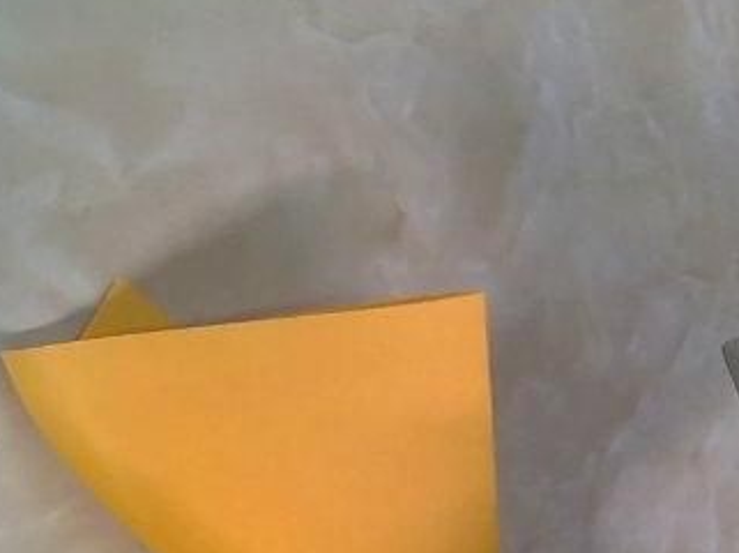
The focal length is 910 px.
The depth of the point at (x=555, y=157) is 29 centimeters.
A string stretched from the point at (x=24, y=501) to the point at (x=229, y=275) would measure 6 centimeters.
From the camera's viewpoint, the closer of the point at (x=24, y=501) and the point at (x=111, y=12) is the point at (x=24, y=501).
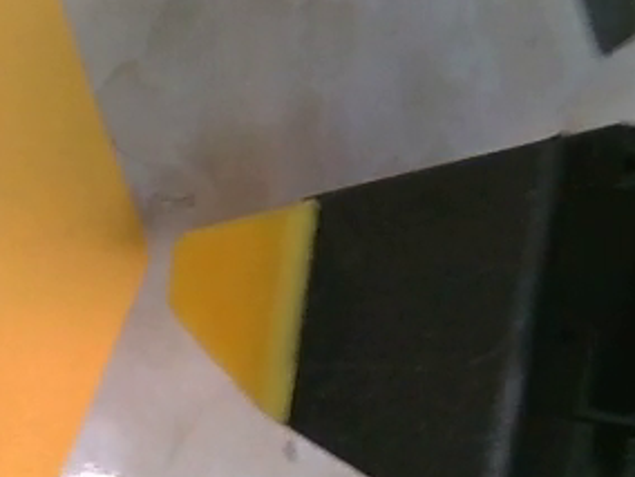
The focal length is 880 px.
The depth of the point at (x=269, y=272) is 14 centimeters.
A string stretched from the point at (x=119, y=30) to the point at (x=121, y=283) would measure 5 centimeters.
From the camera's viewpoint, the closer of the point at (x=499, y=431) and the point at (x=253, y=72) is the point at (x=499, y=431).
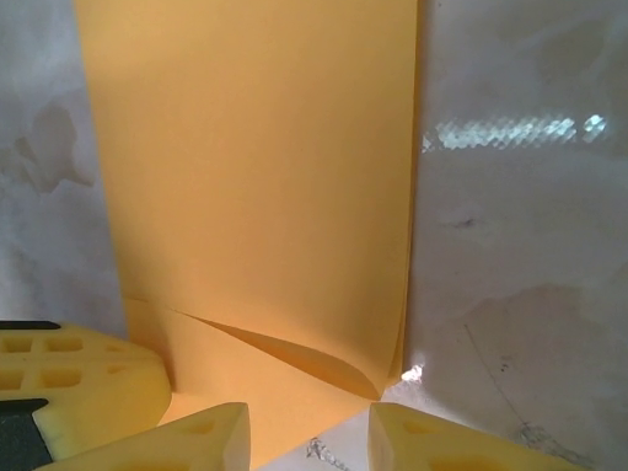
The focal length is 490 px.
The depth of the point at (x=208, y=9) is 10 centimeters.
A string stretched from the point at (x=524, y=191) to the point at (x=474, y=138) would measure 1 centimeter.
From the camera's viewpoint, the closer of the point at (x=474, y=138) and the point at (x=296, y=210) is the point at (x=474, y=138).
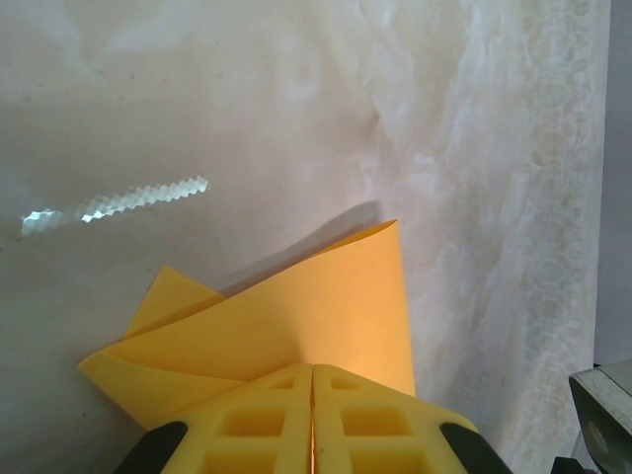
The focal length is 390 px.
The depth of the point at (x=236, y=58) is 8 centimeters.
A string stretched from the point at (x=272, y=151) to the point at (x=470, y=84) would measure 11 centimeters.
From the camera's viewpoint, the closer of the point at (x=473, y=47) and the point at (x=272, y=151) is the point at (x=272, y=151).
